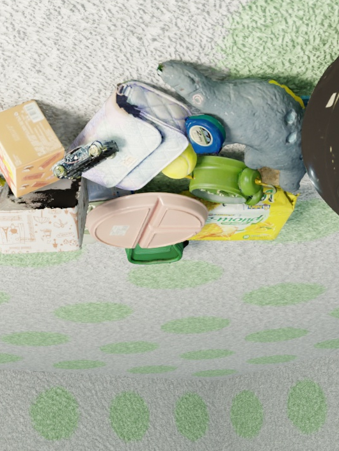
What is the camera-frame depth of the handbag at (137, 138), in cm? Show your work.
Edges: (170, 94), (98, 184)
Real span across the line of sight ≈ 17.4 cm
Span in the image = sqrt((170 - 98)^2 + (184 - 94)^2) = 115 px
Focal length ≈ 590 px
Depth = focal length * real span / span in the image = 590 * 17.4 / 115 = 89.3 cm
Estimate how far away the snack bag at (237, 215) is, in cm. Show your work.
Edges: (200, 200), (297, 200)
Real span across the line of sight ≈ 19.4 cm
Span in the image = 297 - 200 = 97 px
Depth = focal length * real span / span in the image = 590 * 19.4 / 97 = 118.0 cm
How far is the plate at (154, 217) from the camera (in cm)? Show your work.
Edges: (86, 220), (206, 220)
Real span across the line of sight ≈ 22.1 cm
Span in the image = 206 - 86 = 120 px
Depth = focal length * real span / span in the image = 590 * 22.1 / 120 = 108.7 cm
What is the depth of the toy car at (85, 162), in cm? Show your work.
Edges: (57, 177), (111, 140)
Real span across the line of sight ≈ 9.3 cm
Span in the image = sqrt((111 - 57)^2 + (177 - 140)^2) = 65 px
Depth = focal length * real span / span in the image = 590 * 9.3 / 65 = 84.4 cm
